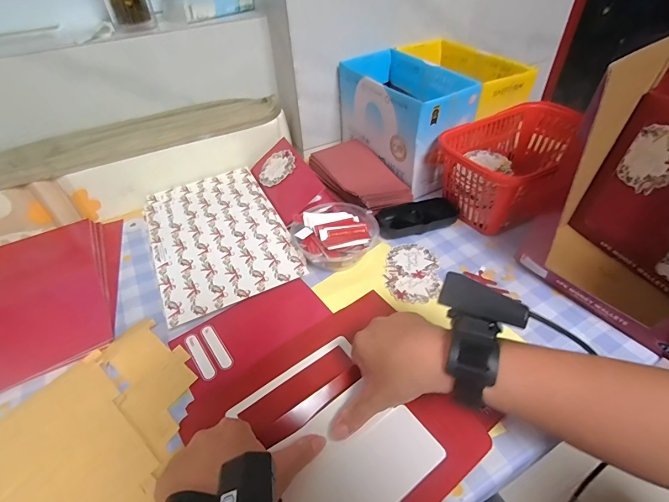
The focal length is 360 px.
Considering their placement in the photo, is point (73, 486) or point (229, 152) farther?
point (229, 152)

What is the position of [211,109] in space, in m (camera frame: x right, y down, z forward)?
(-0.211, -0.241, 0.620)

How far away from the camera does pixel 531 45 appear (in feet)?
3.329

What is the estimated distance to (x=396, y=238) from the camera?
0.526 m

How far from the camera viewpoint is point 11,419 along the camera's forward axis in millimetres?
363

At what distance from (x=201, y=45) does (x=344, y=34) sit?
0.237 meters

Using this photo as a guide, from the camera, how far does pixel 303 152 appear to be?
0.723 meters

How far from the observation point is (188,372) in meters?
0.390

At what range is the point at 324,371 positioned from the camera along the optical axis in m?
0.386

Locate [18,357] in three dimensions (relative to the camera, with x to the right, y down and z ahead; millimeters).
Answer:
(-515, 175, 592)

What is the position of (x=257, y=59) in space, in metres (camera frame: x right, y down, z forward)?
(-0.137, -0.337, 0.643)

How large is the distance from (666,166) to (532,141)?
0.228 m

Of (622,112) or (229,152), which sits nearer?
(622,112)

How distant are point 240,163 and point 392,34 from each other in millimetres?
356

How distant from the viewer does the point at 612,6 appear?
3.742 feet

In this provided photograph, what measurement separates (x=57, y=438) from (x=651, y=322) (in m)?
0.640

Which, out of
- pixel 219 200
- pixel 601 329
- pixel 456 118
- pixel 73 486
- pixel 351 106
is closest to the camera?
pixel 73 486

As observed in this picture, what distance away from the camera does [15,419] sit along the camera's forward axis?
0.362 m

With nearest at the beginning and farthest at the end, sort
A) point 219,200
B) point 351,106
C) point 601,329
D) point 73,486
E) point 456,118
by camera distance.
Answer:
point 73,486, point 601,329, point 456,118, point 219,200, point 351,106

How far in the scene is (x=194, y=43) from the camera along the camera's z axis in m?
0.592

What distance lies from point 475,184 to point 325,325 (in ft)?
0.917

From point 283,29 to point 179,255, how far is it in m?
0.396

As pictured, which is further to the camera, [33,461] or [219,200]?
[219,200]
